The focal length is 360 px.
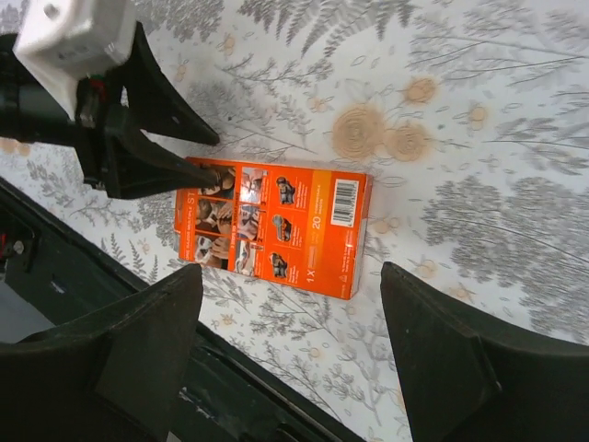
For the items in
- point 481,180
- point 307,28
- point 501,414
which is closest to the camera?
point 501,414

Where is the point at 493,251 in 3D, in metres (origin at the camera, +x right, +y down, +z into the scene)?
(0.143, 0.019, 0.258)

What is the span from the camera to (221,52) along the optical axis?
0.342 m

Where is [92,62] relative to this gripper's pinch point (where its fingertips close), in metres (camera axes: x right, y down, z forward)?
(-0.103, -0.103, 0.035)

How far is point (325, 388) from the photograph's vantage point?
1.064ft

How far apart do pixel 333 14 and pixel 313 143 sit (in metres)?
0.105

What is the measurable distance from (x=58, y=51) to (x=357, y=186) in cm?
19.7

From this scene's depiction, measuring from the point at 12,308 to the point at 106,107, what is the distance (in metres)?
0.475

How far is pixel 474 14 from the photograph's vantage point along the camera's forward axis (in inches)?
9.87

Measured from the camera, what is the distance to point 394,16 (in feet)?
0.896

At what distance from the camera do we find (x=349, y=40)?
289 mm

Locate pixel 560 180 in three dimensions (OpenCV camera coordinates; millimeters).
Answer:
(176, -29, 238)

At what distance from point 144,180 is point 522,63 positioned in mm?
284

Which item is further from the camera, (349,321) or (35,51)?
(349,321)

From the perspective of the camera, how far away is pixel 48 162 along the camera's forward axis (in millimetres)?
469

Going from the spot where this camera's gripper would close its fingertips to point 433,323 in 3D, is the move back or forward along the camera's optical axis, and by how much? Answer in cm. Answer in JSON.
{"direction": "back", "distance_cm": 5.6}

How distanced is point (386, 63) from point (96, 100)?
0.207m

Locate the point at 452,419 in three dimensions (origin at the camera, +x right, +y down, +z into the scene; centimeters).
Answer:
(3.6, 4.5, 8.2)

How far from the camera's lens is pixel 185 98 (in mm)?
364

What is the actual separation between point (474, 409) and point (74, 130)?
0.249 meters

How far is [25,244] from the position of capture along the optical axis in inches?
19.72

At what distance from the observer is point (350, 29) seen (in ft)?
0.946

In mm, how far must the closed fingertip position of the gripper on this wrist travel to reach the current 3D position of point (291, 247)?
150

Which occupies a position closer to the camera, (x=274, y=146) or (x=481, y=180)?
(x=481, y=180)

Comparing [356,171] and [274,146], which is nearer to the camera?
[356,171]

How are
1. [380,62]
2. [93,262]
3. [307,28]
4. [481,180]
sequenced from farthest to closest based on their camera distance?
1. [93,262]
2. [307,28]
3. [380,62]
4. [481,180]

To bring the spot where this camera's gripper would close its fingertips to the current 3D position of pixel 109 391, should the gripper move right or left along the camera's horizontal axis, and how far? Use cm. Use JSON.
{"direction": "left", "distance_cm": 3.7}
